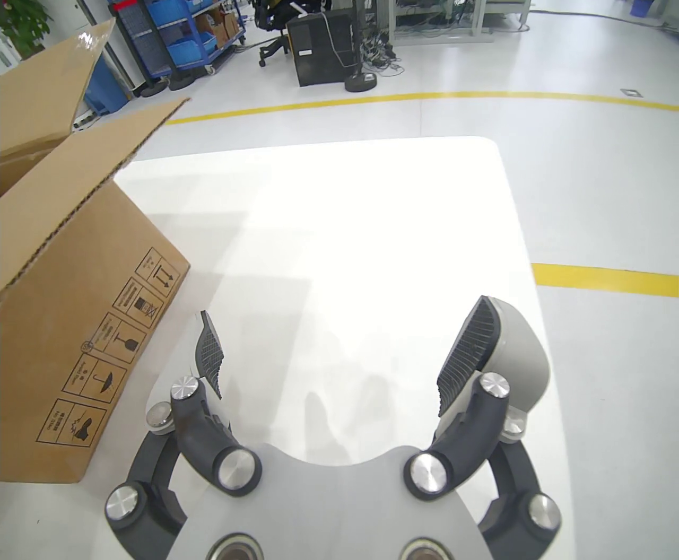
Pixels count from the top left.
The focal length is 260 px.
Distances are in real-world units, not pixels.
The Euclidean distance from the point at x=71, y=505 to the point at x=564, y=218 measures 152.3 cm.
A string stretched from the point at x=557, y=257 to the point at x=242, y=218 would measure 114.6 cm.
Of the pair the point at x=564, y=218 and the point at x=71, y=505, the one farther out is the point at x=564, y=218.
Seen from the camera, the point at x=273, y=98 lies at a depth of 216.1 cm.
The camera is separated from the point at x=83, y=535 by 17.7 cm.
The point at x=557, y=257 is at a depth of 93.8 cm.
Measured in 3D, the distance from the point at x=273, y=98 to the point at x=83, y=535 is 267.6 cm.
